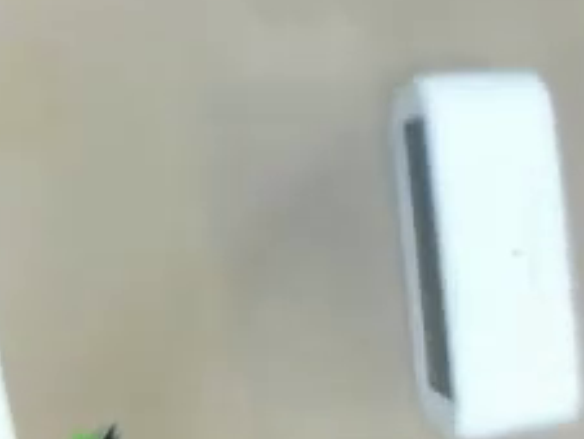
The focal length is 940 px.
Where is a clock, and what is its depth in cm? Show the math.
Pixel: (492, 251)
Edges: (466, 72), (507, 434)
Apparent span = sqrt((507 - 466)**2 + (434 - 72)**2) = 364 px
Physical span ~ 13.3 cm
Depth = focal length * physical span / apparent span = 940 * 13.3 / 364 = 34.3 cm
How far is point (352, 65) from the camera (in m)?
0.40
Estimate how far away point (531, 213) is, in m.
0.33
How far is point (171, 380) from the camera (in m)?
0.38
